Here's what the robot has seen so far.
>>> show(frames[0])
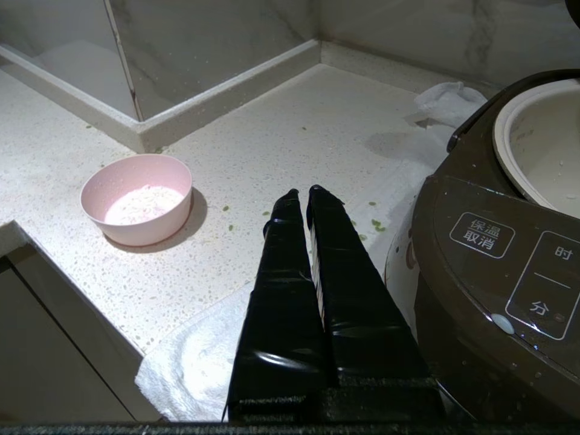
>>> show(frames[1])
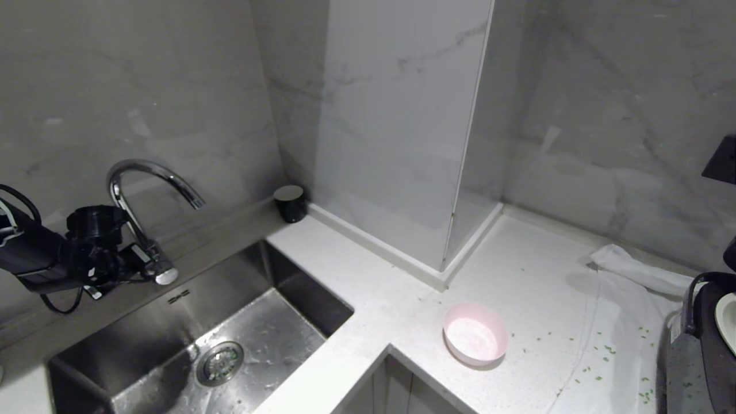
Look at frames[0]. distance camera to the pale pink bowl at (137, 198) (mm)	469
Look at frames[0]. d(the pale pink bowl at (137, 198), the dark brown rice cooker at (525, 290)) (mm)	427
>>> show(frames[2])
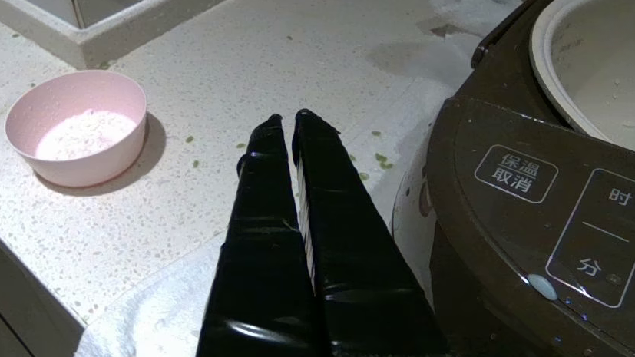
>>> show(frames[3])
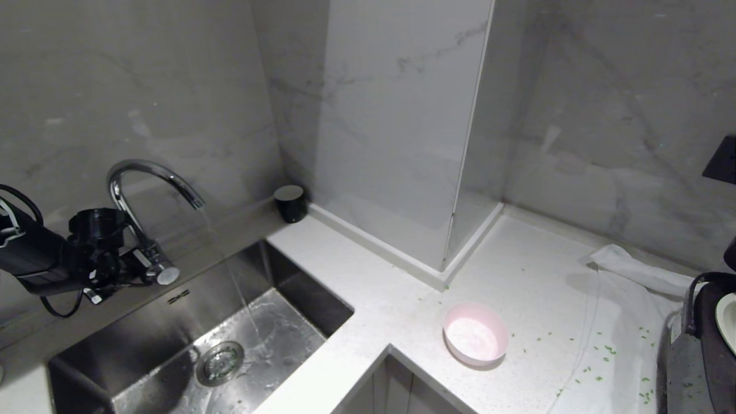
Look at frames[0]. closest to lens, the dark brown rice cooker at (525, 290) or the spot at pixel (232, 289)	dark brown rice cooker at (525, 290)
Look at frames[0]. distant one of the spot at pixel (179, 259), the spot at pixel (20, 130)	spot at pixel (20, 130)
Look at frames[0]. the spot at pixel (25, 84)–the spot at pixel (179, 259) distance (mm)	550
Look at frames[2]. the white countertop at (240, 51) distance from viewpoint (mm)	556
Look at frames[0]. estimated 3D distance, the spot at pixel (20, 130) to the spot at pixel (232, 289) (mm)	464
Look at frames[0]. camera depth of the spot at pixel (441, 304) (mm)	154
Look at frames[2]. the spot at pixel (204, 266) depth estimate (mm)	354
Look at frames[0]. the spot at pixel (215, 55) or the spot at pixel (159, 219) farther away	spot at pixel (215, 55)
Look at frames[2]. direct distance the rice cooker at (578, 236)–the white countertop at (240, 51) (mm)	463
